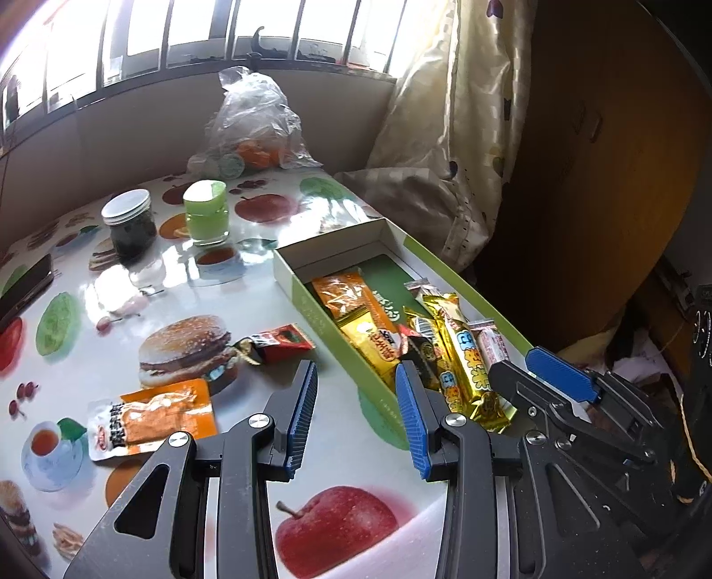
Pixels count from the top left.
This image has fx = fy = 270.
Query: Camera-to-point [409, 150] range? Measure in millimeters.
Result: 657
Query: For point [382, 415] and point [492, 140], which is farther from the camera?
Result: point [492, 140]
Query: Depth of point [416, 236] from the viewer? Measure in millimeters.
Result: 635
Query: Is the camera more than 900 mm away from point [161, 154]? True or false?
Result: false
